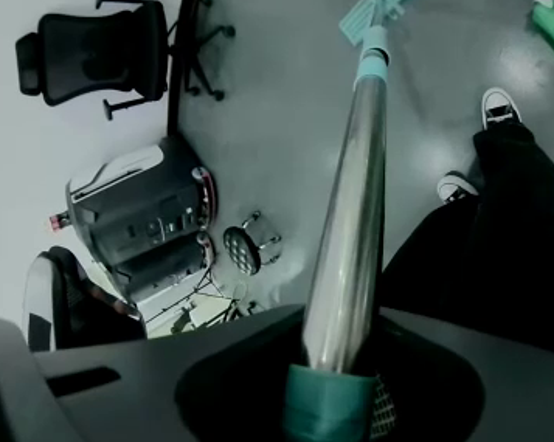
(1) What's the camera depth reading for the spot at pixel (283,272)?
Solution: about 1.70 metres
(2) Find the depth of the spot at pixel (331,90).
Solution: about 0.81 metres
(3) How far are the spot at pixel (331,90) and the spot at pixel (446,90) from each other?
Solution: about 0.44 metres
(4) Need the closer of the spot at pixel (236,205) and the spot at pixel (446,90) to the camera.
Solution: the spot at pixel (446,90)
